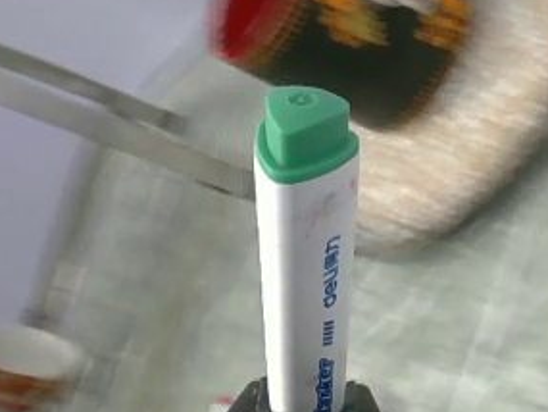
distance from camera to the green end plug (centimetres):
9
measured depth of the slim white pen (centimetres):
10
